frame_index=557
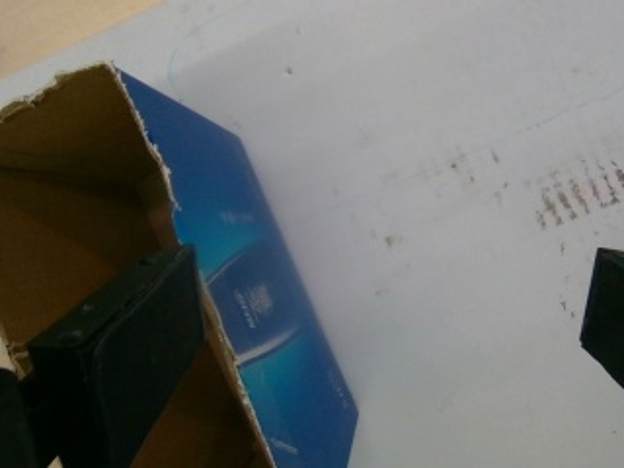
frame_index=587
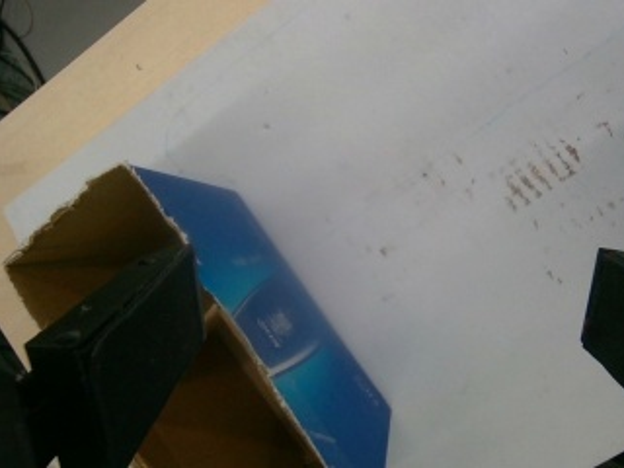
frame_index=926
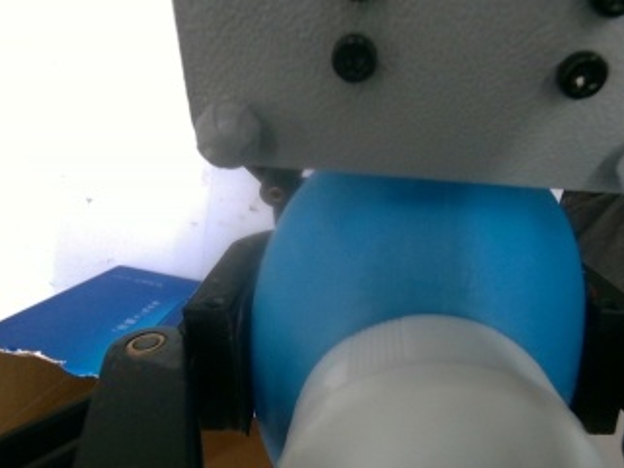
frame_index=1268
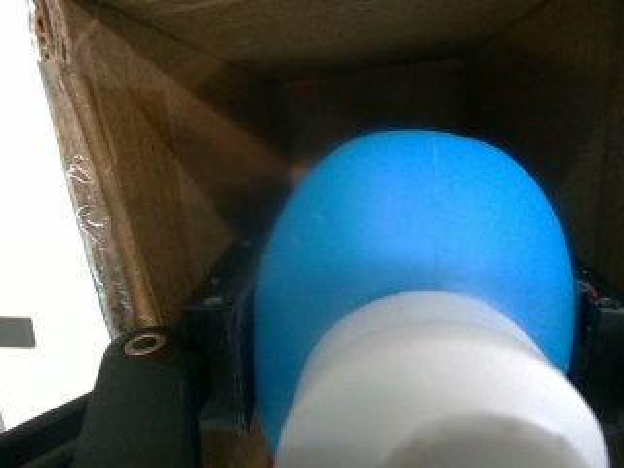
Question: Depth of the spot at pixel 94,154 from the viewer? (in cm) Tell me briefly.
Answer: Depth: 6.8 centimeters.

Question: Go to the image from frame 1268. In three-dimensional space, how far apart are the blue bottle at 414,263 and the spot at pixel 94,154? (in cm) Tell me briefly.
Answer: ~5.2 centimeters

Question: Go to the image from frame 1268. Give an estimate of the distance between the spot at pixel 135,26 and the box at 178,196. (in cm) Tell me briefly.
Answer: Looks like 3.2 centimeters.

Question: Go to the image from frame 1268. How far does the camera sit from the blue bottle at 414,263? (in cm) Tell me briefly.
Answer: Roughly 6.4 centimeters from the viewpoint.

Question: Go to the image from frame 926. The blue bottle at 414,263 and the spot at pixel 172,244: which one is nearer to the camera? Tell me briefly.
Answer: The blue bottle at 414,263 is closer to the camera.

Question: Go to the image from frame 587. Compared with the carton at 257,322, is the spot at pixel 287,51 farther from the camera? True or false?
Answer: True

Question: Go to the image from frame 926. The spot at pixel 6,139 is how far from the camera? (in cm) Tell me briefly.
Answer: The camera is 41.2 centimeters from the spot at pixel 6,139.

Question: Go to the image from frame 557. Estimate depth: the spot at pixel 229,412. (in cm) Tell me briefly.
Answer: Approximately 33.4 centimeters.

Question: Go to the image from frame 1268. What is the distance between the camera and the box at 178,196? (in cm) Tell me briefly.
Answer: Depth: 7.9 centimeters.

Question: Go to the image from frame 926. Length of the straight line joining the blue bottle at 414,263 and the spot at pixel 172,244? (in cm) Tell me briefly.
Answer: Somewhere around 37.7 centimeters.

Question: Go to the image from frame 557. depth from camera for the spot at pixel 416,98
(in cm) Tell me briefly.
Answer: Roughly 32.1 centimeters from the viewpoint.

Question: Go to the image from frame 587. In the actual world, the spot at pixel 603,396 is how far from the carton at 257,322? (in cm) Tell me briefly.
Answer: About 30.7 centimeters, straight-line.

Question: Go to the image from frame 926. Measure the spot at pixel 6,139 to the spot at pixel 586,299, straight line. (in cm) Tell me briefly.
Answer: About 48.2 centimeters, straight-line.

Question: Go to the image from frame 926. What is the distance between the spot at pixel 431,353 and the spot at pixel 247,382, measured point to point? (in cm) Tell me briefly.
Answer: 4.0 centimeters or so.

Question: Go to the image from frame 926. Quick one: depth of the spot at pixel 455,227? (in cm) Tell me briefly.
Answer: I'd estimate 6.2 centimeters.

